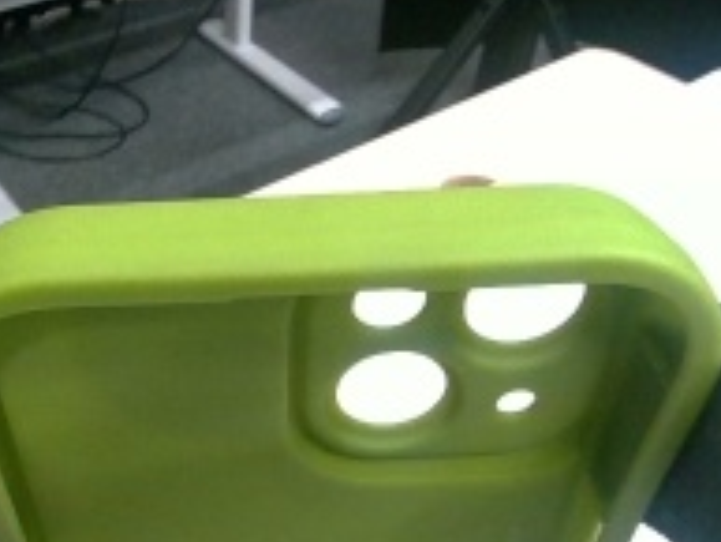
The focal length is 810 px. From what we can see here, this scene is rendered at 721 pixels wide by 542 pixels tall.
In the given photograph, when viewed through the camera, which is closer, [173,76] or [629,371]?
[629,371]

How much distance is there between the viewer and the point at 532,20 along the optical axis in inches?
67.99

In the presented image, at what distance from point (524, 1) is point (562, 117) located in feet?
3.819

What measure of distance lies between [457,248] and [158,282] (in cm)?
2.6

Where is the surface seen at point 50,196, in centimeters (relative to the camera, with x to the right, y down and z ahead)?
(-59.5, -14.4, 148.0)

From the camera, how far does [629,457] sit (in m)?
0.089

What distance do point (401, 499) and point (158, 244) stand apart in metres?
0.046

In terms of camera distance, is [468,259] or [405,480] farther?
[405,480]

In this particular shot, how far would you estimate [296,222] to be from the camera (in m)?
0.073

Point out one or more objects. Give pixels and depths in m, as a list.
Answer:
- green phone case (311, 457): 0.091 m

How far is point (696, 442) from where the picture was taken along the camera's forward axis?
0.286 ft

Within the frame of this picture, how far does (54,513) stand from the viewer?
0.088m

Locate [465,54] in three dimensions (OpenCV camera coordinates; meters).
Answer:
(0.204, -0.442, 1.708)

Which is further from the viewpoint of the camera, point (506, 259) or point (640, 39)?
point (640, 39)

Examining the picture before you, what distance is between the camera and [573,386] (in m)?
0.093

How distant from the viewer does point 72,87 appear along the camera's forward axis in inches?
69.13

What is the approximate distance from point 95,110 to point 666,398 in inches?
69.63

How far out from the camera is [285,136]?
1719mm
